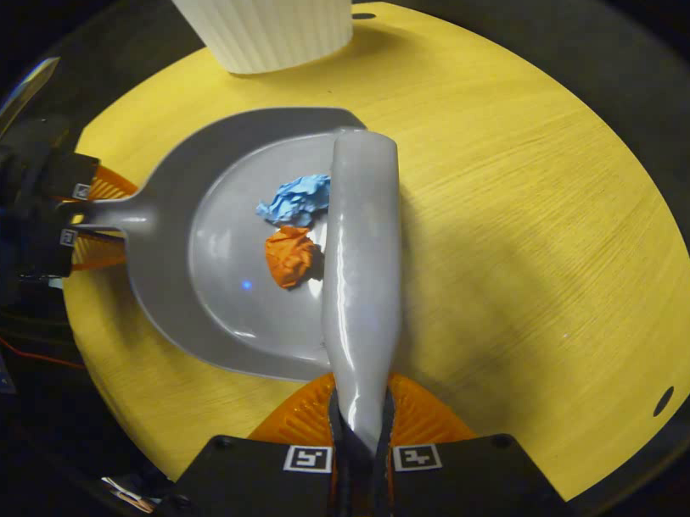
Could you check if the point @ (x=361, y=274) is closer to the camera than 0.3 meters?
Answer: yes
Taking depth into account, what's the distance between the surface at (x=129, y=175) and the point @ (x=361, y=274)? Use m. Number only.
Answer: 0.346
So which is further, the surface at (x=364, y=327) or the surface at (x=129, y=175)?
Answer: surface at (x=129, y=175)
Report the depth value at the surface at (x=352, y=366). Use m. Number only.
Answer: 0.103
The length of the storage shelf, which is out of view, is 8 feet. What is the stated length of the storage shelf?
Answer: 8 feet
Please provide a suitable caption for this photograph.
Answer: Robotic grippers hold a grey dustpan and a grey tool beside crumpled pieces of paper.
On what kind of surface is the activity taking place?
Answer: It is taking place on a yellowish wooden tabletop with a rounded edge.
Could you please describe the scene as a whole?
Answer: A gripper with orange fingers holds a grey tool over a grey dustpan, which is held by another gripper at the left. One blue and one orange piece of crumpled material lie in the dustpan. A white ribbed container stands at the top of the view on a yellowish wooden table.
